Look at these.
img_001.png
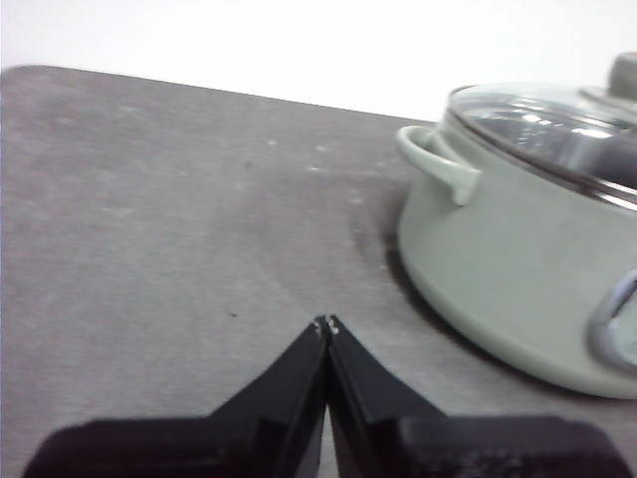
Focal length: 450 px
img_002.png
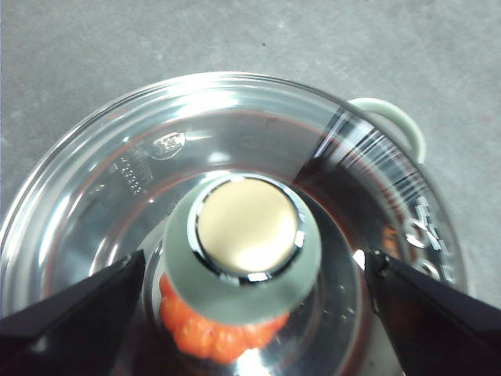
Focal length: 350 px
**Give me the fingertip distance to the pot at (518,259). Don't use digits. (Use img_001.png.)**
Seventeen centimetres.

